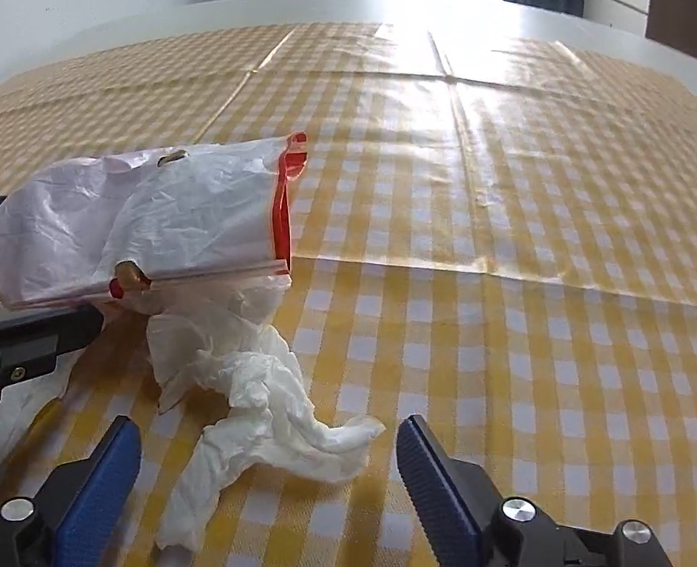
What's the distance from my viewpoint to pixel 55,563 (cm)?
5.5 cm

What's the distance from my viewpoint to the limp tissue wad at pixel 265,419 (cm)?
12.6 cm

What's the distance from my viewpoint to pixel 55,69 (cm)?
58.5 cm

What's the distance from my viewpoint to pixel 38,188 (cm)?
15.1 cm

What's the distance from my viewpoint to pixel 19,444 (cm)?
13.2 cm

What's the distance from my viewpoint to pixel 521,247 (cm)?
21.6 cm

